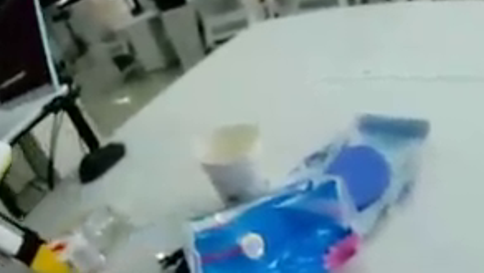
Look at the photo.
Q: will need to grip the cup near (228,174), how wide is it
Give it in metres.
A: 0.051
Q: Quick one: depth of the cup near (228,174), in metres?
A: 0.320
